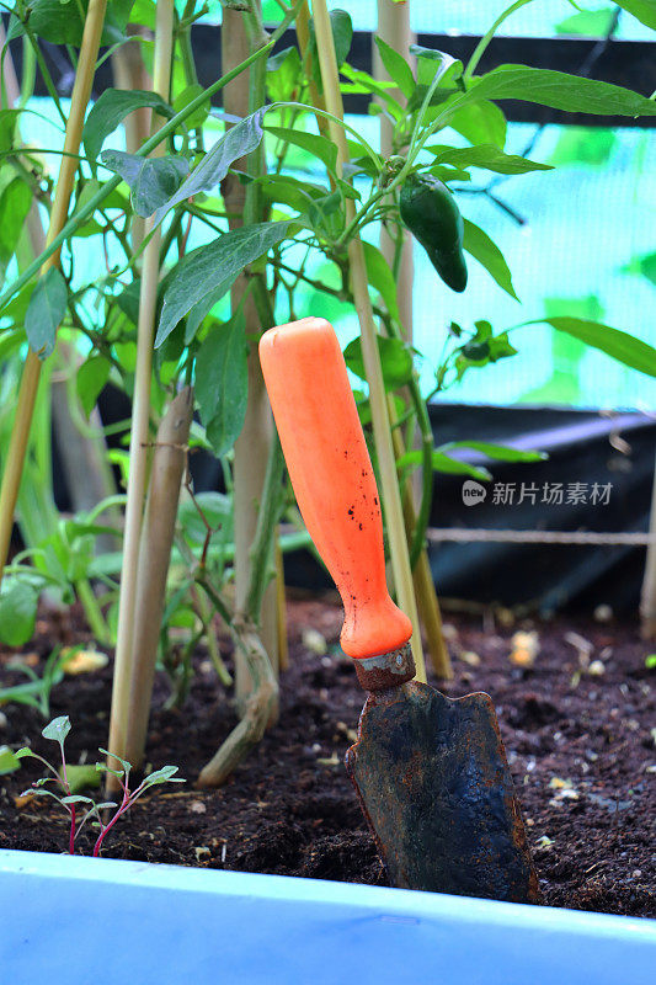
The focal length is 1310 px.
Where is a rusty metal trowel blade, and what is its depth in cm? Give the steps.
Pixel: (442, 794)
Edges: (388, 691), (494, 898)
Span in the image = √((494 − 388)² + (898 − 691)²) = 233 px
True span ≈ 9.8 cm
Depth = focal length × true span / span in the image = 1310 × 9.8 / 233 = 55.1 cm
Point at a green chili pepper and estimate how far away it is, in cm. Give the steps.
Pixel: (436, 227)
Edges: (415, 174), (462, 289)
Span in the image = √((462 − 415)² + (289 − 174)²) = 124 px
True span ≈ 5.2 cm
Depth = focal length × true span / span in the image = 1310 × 5.2 / 124 = 54.9 cm
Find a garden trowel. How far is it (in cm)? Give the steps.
Pixel: (403, 717)
Edges: (280, 328), (476, 894)
Span in the image = √((476 − 280)² + (894 − 328)²) = 599 px
True span ≈ 25.0 cm
Depth = focal length × true span / span in the image = 1310 × 25.0 / 599 = 54.7 cm
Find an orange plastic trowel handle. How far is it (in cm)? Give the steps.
Pixel: (334, 478)
Edges: (292, 323), (380, 653)
Span in the image = √((380 − 292)² + (653 − 323)²) = 342 px
True span ≈ 13.4 cm
Depth = focal length × true span / span in the image = 1310 × 13.4 / 342 = 51.3 cm
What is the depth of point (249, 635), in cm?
72.5
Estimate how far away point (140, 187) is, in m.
0.549
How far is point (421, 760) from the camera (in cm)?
55.7
